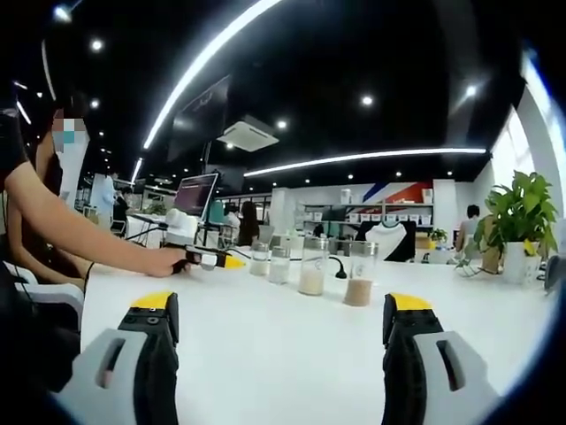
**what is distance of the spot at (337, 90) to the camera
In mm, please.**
approximately 2302 mm

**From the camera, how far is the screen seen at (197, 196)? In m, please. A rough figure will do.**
approximately 0.85 m

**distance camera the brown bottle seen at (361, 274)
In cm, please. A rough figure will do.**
approximately 30 cm

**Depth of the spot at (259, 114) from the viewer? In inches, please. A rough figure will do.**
approximately 123 in

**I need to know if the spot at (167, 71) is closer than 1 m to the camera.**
nope

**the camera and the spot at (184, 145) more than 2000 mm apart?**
nope

